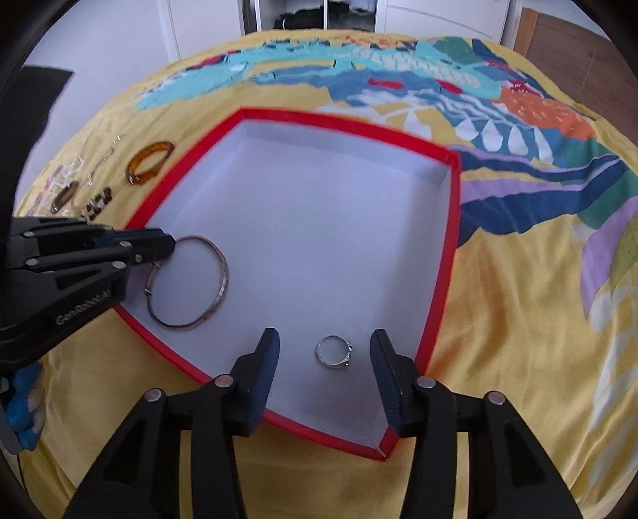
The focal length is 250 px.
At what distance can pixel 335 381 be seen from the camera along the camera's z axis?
0.410 feet

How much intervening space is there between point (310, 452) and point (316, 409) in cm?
2.6

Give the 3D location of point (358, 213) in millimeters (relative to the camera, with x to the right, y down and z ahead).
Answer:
(25, -42, 175)

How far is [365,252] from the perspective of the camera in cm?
16.1

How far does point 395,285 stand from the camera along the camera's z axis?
14.9 cm

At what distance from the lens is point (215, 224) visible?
174 mm

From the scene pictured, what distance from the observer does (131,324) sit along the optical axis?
4.26 inches

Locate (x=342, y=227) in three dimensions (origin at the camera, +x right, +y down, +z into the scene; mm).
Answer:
(13, -31, 170)

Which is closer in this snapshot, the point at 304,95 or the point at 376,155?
the point at 376,155

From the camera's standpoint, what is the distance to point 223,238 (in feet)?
0.55

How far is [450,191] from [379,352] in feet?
0.40

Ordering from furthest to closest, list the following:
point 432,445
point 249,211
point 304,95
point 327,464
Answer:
point 304,95 → point 249,211 → point 327,464 → point 432,445

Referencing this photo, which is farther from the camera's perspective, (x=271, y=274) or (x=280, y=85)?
(x=280, y=85)

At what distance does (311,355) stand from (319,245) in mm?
72

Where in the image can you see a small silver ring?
(334, 351)

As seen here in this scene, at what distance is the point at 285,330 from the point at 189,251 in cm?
9.6

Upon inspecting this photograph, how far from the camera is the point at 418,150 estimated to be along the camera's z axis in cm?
17.1

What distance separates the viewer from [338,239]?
0.543 feet
